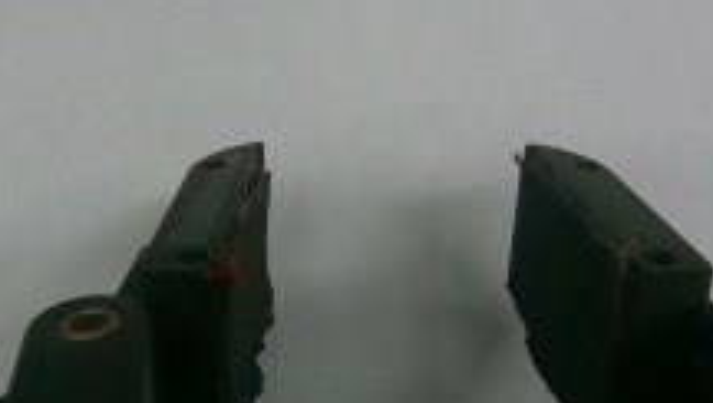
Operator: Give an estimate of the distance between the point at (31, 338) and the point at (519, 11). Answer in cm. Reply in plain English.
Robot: The point at (31, 338) and the point at (519, 11) are 11.5 cm apart.
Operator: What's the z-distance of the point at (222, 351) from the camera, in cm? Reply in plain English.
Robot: The z-distance from the camera to the point at (222, 351) is 6.9 cm.
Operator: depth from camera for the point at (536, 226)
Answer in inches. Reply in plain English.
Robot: From where the picture was taken, the point at (536, 226) is about 3.6 in away.
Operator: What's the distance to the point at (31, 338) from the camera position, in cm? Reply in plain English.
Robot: In this image, the depth of the point at (31, 338) is roughly 6.0 cm.
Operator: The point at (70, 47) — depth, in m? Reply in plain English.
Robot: The point at (70, 47) is at a depth of 0.133 m.
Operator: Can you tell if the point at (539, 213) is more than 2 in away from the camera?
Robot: yes
